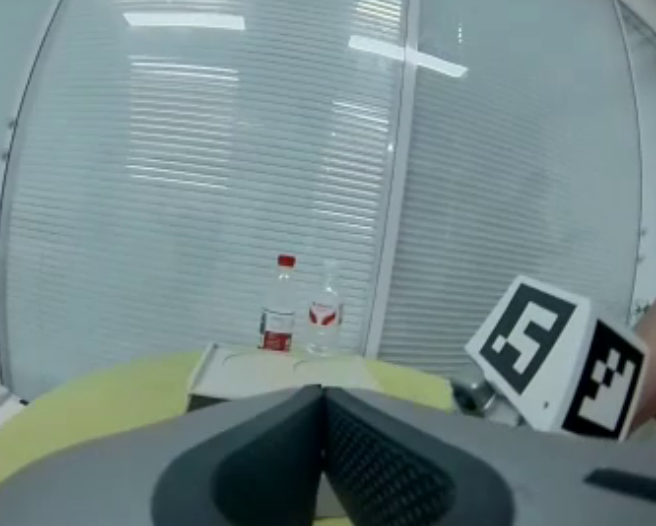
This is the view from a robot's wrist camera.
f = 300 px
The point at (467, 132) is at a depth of 0.752 metres.
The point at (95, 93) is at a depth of 0.609 metres.
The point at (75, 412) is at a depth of 0.295 metres.
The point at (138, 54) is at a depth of 0.615 metres.
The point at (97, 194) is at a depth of 0.646 metres.
